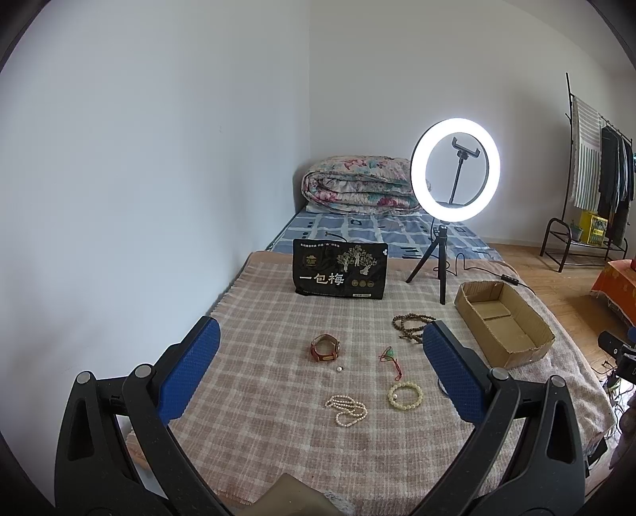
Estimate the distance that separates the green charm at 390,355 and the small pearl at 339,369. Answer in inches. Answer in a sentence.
distance from the green charm at 390,355 to the small pearl at 339,369 is roughly 4.3 inches
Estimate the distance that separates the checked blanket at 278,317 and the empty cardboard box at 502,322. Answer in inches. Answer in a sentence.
distance from the checked blanket at 278,317 to the empty cardboard box at 502,322 is roughly 22.3 inches
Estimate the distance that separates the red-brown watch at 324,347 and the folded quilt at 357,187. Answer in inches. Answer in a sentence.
distance from the red-brown watch at 324,347 to the folded quilt at 357,187 is roughly 42.2 inches
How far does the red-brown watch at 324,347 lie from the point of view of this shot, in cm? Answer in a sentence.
From the viewpoint of this photo, the red-brown watch at 324,347 is 46.8 centimeters away.
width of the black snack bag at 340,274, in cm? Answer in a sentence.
Width-wise, the black snack bag at 340,274 comes in at 14.5 centimeters.
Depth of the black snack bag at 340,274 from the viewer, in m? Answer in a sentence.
The black snack bag at 340,274 lies at roughly 0.620 meters from the camera.
